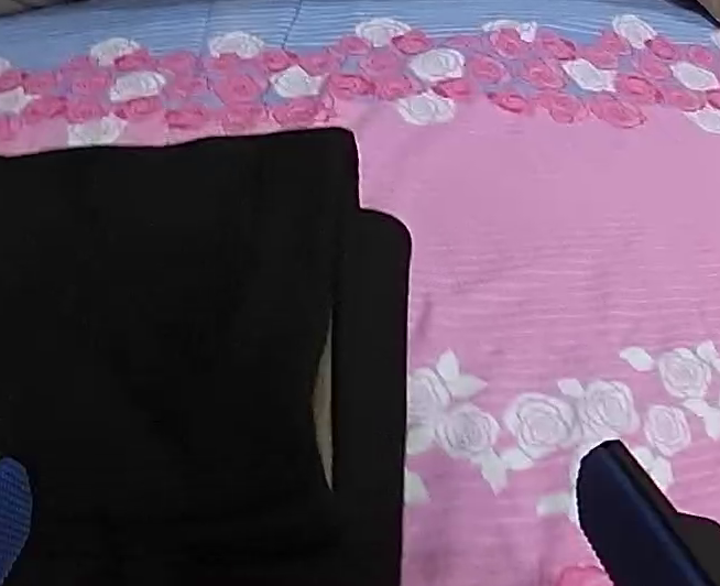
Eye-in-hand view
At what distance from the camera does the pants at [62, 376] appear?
22.3 cm

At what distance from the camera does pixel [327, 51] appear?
41.5 cm

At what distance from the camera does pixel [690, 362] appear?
24.1 cm

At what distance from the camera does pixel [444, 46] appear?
41.7 cm

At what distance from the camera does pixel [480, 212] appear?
30.7 cm

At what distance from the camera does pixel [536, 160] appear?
33.7 cm

